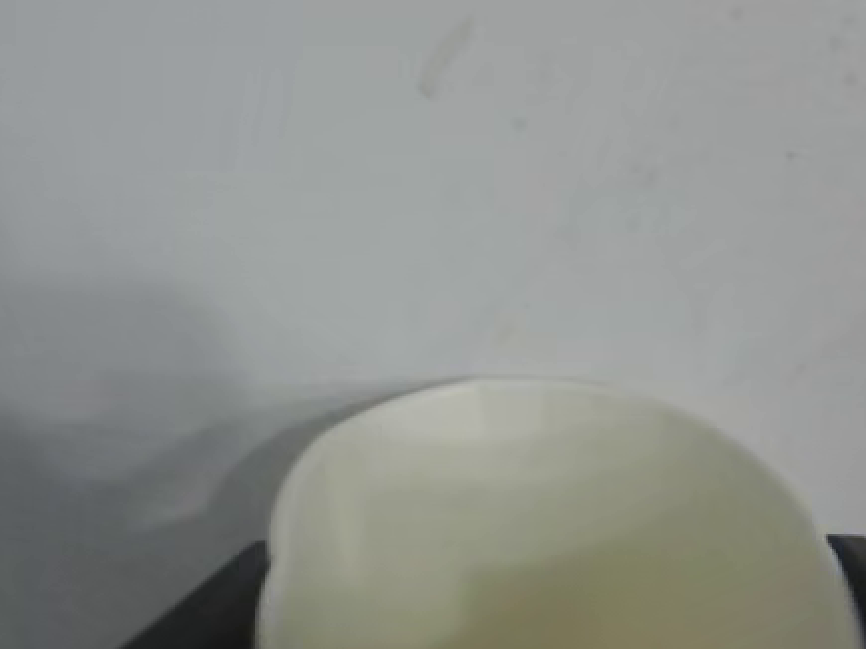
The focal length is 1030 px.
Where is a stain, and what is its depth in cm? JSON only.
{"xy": [458, 38], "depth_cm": 15.0}
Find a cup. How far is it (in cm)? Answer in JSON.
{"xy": [560, 646], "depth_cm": 15.2}
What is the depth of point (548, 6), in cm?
14.9
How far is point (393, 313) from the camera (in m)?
0.161
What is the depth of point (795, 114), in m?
0.155
